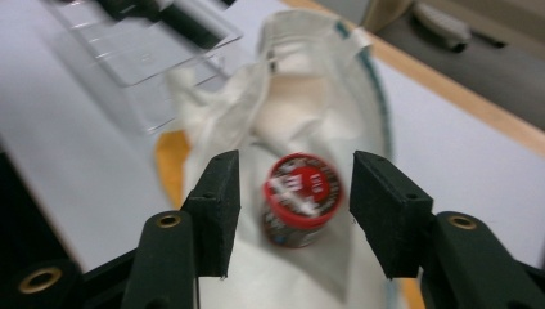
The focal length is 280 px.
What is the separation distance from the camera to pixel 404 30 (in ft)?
5.68

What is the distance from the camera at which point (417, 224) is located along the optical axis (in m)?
0.07

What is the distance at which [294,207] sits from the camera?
0.720 feet

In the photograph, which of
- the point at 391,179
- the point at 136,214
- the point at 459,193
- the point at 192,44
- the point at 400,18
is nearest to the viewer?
the point at 391,179

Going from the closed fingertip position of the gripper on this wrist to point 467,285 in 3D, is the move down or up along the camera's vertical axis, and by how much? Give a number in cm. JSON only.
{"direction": "down", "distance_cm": 1.8}

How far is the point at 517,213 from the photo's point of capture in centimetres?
33.0

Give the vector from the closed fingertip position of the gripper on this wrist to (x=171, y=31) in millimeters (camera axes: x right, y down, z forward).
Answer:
(-77, -90, 77)

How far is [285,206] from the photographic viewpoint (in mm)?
220

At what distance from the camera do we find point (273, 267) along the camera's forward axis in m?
0.22

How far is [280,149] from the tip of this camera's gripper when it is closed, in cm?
19.7

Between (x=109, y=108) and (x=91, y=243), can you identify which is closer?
(x=91, y=243)

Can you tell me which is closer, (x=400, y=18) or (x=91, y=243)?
(x=91, y=243)

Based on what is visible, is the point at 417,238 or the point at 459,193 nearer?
the point at 417,238

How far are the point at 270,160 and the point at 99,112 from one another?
22.0 centimetres

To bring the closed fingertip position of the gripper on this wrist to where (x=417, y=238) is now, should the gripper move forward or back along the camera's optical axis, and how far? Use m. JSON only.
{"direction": "back", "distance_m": 0.040}

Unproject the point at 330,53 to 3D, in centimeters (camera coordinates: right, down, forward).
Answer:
(6.0, -10.2, 28.4)

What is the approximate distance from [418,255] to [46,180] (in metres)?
0.34

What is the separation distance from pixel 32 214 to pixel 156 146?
0.505 ft

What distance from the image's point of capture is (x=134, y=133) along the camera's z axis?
332 millimetres

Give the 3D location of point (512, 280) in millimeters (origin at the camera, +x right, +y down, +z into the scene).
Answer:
(44, 23, 51)

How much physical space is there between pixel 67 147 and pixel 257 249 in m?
0.25

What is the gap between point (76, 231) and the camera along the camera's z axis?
262 mm

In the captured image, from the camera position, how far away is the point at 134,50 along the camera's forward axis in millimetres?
417

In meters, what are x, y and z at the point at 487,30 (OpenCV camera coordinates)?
(0.922, -0.529, 1.184)

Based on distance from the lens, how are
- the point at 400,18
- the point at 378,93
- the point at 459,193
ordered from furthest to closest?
the point at 400,18 → the point at 459,193 → the point at 378,93

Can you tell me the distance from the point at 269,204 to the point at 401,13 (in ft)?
6.71
